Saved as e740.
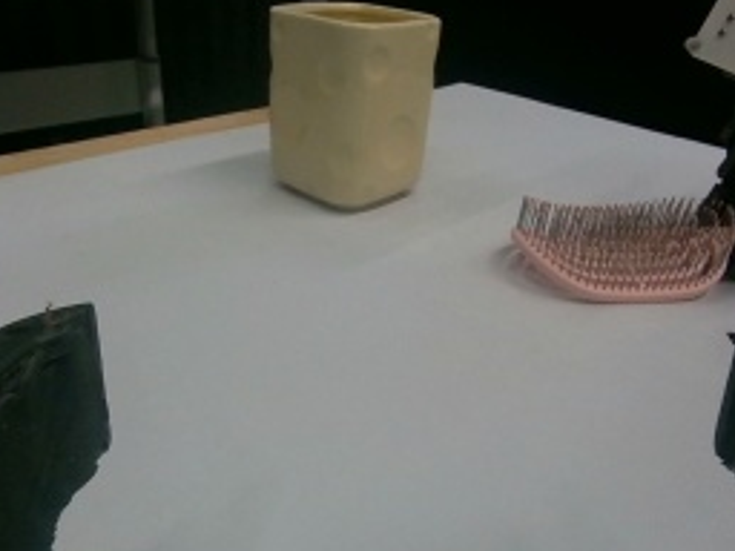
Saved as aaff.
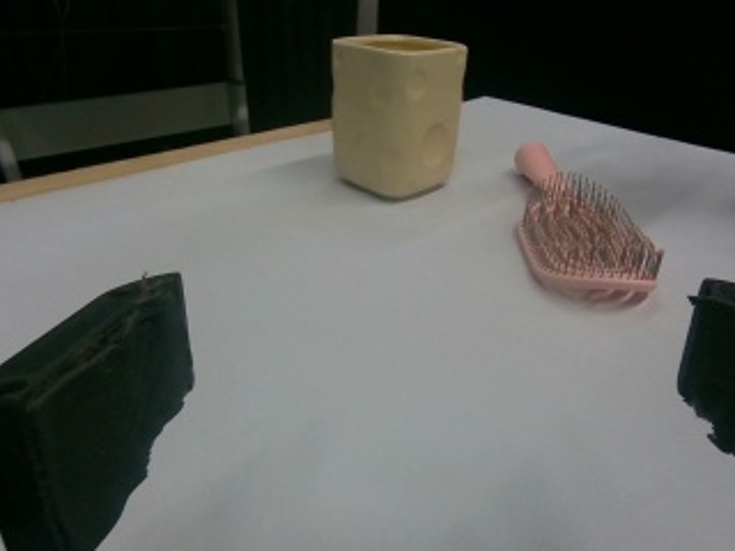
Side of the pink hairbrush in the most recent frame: right.
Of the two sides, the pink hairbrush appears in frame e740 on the right.
